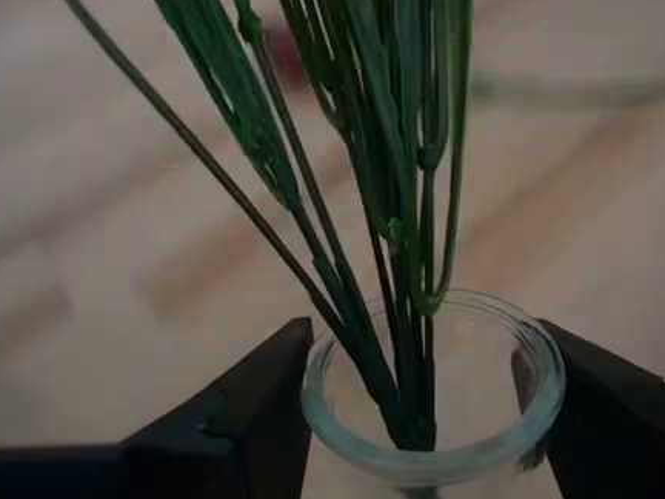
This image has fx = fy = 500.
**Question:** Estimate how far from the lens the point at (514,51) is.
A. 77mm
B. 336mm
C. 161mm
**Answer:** B

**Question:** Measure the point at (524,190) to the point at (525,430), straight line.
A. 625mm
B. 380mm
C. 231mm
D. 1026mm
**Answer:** C

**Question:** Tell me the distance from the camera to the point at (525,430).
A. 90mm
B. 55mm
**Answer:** A

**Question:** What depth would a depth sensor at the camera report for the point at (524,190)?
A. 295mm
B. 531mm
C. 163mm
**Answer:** A

